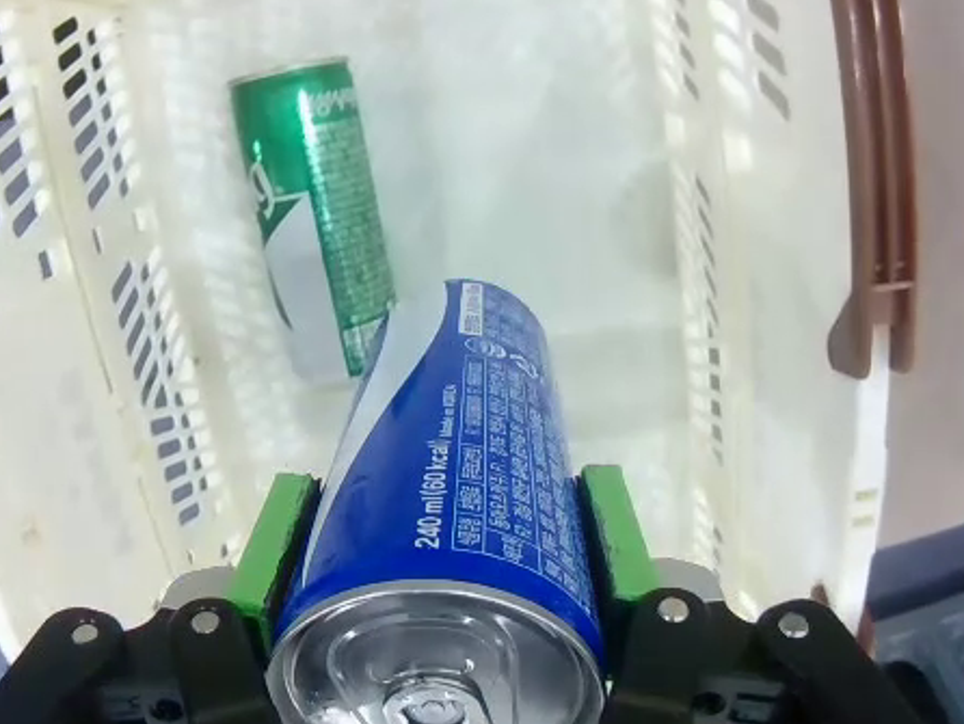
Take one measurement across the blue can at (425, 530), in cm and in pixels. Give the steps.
Actual span ≈ 4.4 cm
Opposite edges: (310, 530), (584, 530)
Apparent span = 584 - 310 = 274 px
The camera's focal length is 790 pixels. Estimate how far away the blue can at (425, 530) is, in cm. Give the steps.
Distance = focal length * actual span / apparent span = 790 * 4.4 / 274 = 12.7 cm
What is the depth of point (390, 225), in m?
0.350
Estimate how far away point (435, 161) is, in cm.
34.0
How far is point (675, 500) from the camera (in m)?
0.367
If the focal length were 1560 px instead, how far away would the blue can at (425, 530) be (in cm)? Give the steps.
Distance = focal length * actual span / apparent span = 1560 * 4.4 / 274 = 25.1 cm
